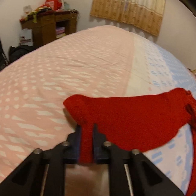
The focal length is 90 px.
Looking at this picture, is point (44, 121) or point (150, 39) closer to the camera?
point (44, 121)

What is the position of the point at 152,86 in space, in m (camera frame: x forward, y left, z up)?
(0.228, -0.157, 0.033)

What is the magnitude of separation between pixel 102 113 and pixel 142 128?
6.9 centimetres

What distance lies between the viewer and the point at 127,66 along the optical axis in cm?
25.6

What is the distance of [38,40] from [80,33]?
3.772ft

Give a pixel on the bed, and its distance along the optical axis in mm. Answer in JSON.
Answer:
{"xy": [44, 83], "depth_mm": 140}

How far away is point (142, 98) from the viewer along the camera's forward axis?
0.175m

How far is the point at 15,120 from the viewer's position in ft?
0.279

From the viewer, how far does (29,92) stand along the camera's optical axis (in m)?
0.121

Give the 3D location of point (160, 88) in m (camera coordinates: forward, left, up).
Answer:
(0.238, -0.198, 0.033)

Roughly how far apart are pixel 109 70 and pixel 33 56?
228 millimetres

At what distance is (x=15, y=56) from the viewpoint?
2.631 feet

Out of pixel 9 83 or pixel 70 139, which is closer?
pixel 70 139

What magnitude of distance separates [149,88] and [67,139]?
22.6 cm

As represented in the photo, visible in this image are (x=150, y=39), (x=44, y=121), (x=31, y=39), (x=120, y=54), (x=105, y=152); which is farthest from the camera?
(x=150, y=39)

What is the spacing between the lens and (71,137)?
84 millimetres

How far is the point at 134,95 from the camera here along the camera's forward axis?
179 millimetres

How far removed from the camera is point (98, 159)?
0.062m
